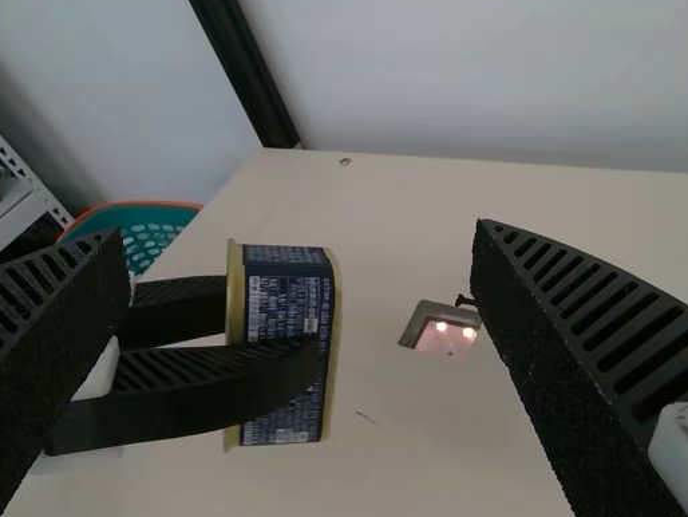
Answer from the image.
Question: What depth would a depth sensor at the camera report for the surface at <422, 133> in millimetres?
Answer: Maybe 661 mm.

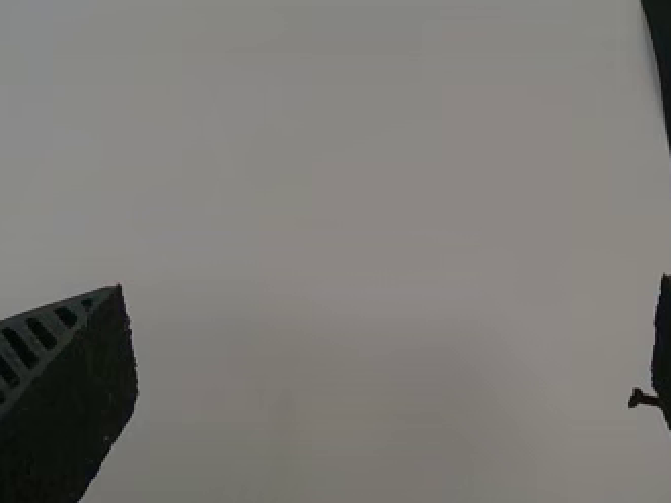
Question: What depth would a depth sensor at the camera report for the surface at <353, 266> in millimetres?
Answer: Maybe 347 mm.

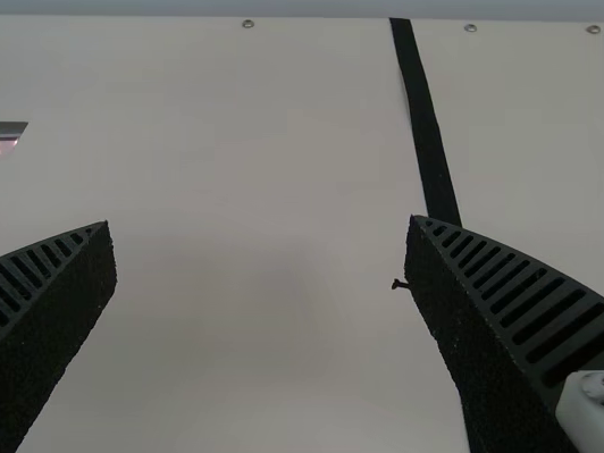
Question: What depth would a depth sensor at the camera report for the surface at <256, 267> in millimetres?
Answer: Maybe 312 mm.

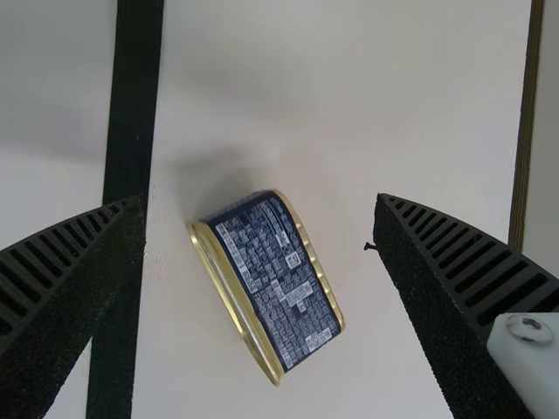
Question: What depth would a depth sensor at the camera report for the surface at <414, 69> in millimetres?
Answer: Maybe 252 mm.

